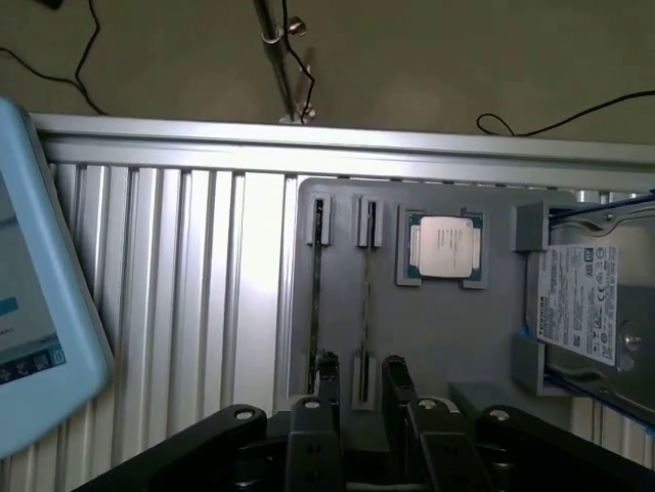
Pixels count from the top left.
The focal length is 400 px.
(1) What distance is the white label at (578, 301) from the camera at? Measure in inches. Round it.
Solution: 9 in
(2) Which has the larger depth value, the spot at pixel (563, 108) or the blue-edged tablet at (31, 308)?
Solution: The spot at pixel (563, 108)
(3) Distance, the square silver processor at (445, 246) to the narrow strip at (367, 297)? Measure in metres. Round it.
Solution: 0.07 m
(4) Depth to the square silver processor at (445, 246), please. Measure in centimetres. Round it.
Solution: 28 cm
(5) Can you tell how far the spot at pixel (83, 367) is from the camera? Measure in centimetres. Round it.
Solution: 26 cm
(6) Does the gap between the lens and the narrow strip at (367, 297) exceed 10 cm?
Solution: Yes
